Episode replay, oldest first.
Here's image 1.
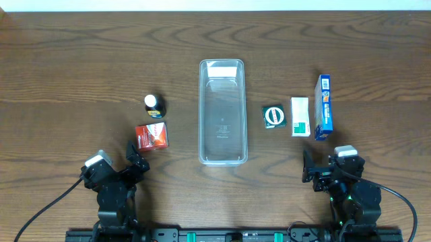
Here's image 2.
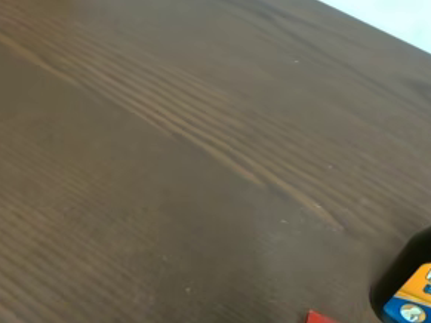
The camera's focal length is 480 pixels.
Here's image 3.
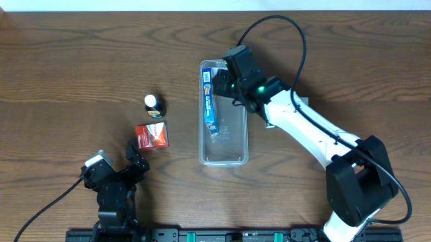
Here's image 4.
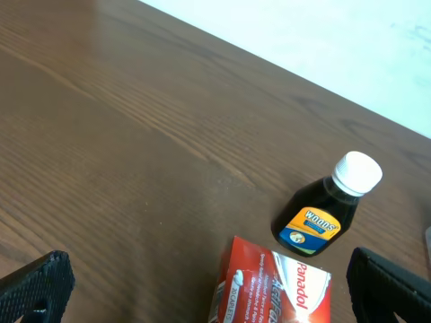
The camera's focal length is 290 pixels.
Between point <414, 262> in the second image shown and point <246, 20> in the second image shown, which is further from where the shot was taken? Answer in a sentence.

Point <246, 20> in the second image shown is deeper.

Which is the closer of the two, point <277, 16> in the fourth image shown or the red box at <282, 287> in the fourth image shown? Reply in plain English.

Should be the red box at <282, 287> in the fourth image shown.

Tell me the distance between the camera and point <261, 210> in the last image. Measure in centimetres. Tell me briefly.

Looks like 31.2 cm.

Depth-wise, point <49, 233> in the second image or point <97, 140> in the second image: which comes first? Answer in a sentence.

The nearer one is point <49, 233> in the second image.

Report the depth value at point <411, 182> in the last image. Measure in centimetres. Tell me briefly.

43.9 cm from the camera.

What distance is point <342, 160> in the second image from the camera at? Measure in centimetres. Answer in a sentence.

The depth is 37.9 cm.

